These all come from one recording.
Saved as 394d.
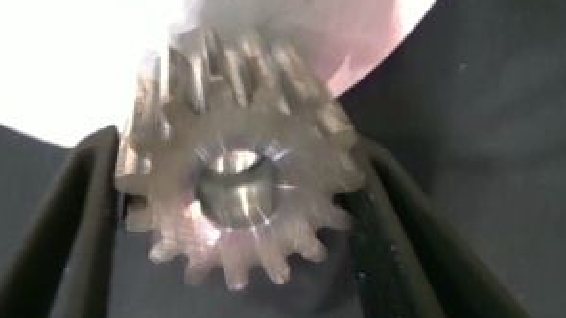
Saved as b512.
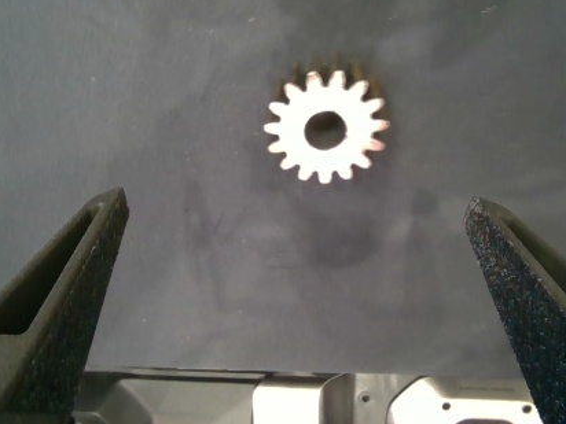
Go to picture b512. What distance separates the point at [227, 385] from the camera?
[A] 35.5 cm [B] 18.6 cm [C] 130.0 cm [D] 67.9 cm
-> A
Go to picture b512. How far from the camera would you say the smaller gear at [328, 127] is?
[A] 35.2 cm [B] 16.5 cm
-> B
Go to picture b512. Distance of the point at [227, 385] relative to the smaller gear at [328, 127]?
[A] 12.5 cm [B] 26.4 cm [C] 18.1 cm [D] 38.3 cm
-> B
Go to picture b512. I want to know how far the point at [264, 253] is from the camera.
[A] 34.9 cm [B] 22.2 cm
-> B
